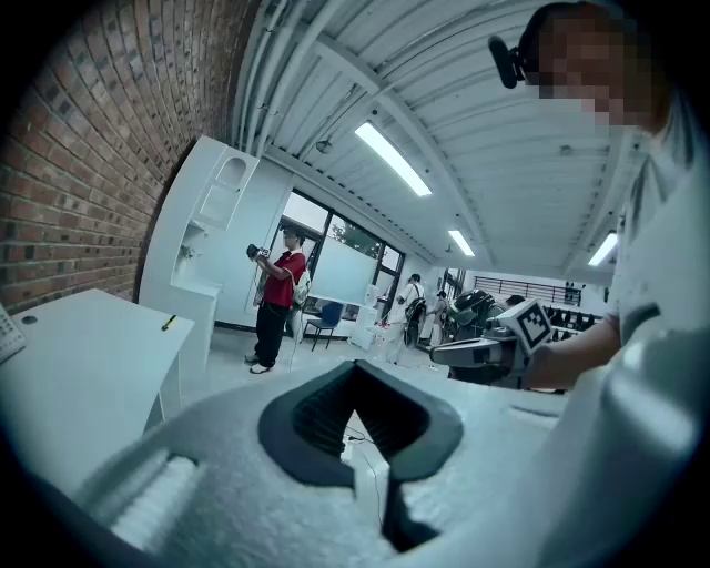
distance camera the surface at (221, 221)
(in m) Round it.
1.02 m
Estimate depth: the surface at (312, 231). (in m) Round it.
3.08 m
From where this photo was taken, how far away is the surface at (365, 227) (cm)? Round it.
376 cm
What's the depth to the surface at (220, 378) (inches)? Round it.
45 in
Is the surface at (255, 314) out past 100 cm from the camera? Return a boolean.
True
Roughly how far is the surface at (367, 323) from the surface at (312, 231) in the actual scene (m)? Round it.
2.16 m
